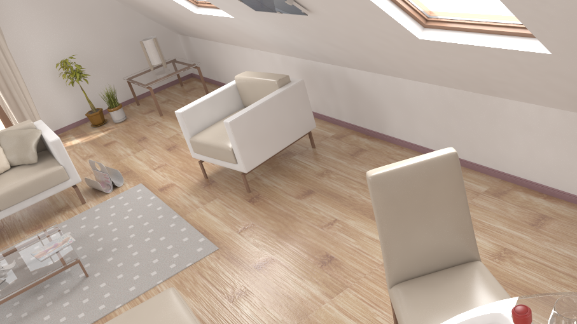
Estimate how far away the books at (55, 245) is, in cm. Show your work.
Edges: (34, 257), (72, 237)
Actual span ≈ 30.6 cm
Apparent span = √((72 - 34)² + (257 - 237)²) = 43 px
Focal length ≈ 560 px
Distance = focal length · actual span / apparent span = 560 · 30.6 / 43 = 398.5 cm
